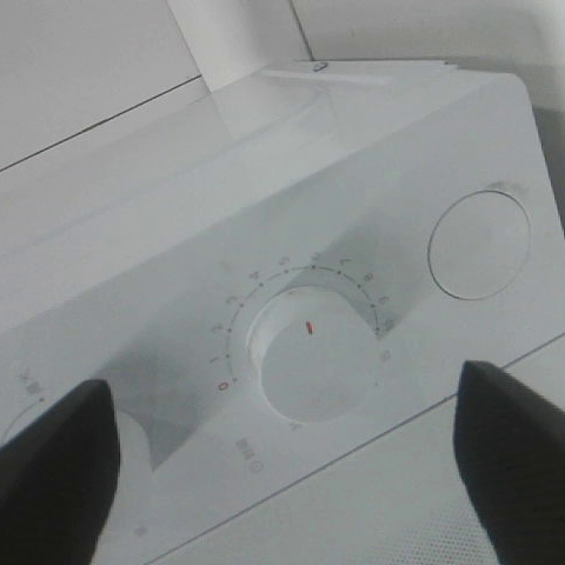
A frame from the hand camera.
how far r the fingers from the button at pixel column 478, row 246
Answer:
3.8in
